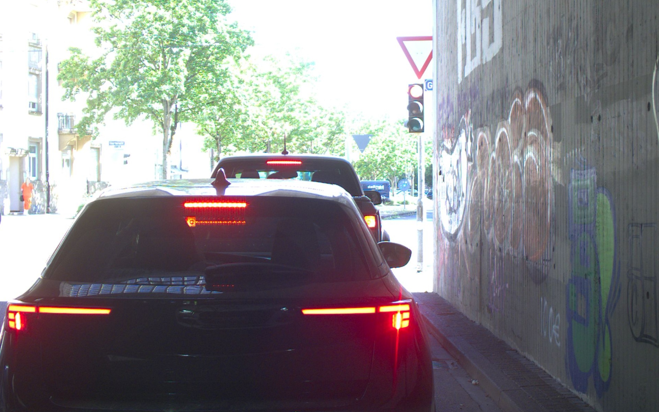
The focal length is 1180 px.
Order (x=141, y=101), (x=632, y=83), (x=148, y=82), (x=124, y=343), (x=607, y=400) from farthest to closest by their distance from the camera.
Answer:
(x=141, y=101), (x=148, y=82), (x=607, y=400), (x=632, y=83), (x=124, y=343)

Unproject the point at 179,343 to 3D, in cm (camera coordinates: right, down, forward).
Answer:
(-55, 50, 432)

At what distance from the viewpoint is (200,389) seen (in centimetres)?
427

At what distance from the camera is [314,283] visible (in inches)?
180

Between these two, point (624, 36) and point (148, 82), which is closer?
point (624, 36)

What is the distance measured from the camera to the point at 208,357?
4.35 m

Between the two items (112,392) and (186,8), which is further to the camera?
(186,8)

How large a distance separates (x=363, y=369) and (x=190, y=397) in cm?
65

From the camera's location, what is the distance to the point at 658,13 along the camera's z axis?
632cm

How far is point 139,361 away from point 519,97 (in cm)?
644

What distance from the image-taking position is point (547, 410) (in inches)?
303

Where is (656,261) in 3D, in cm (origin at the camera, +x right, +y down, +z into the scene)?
(173, 29, 626)

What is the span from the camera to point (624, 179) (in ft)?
22.6

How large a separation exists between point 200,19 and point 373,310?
5103cm

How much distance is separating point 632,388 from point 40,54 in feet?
180

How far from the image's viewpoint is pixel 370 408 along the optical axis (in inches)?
172

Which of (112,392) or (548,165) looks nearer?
(112,392)

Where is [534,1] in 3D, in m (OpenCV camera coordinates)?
(1.67, -1.65, 9.63)

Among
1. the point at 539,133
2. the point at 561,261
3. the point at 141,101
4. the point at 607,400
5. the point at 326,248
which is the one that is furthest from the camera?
the point at 141,101

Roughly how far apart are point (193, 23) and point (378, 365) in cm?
5195

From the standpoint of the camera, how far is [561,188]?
28.4ft

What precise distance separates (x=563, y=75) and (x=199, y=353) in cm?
493

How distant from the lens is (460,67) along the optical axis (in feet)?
47.2
